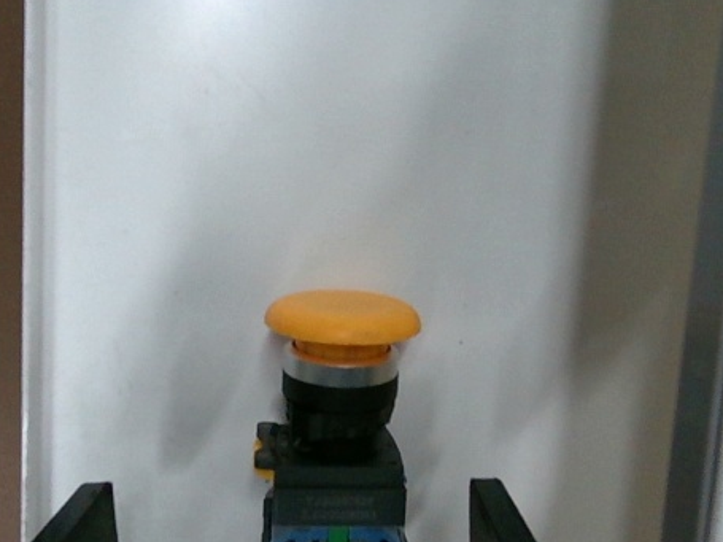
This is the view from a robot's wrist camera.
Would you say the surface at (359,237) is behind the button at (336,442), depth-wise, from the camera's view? yes
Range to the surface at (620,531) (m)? 0.197
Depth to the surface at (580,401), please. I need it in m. 0.189
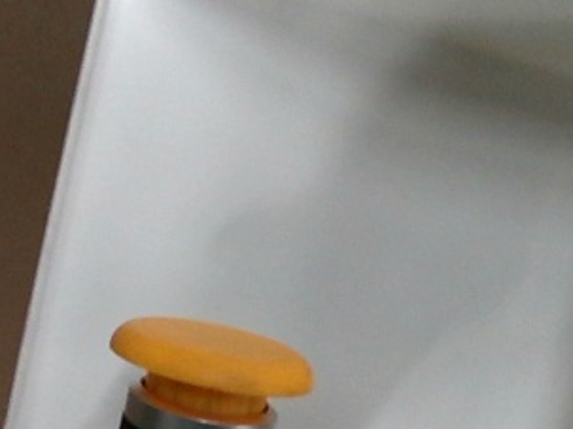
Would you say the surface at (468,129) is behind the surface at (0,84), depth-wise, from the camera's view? no
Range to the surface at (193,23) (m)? 0.188
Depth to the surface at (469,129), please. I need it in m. 0.206
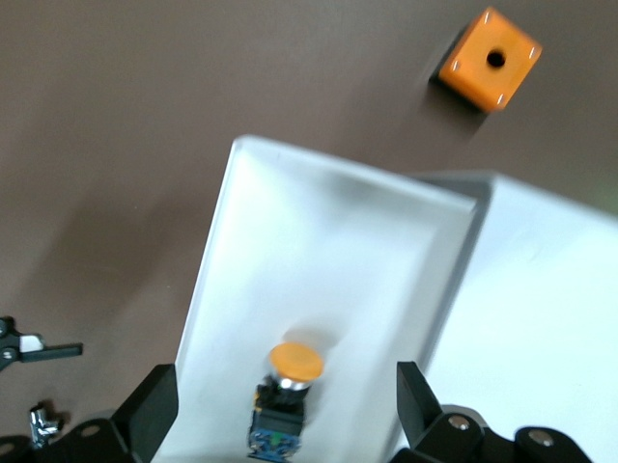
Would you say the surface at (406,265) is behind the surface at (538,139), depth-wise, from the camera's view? no
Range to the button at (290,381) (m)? 0.251
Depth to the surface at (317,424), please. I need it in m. 0.296
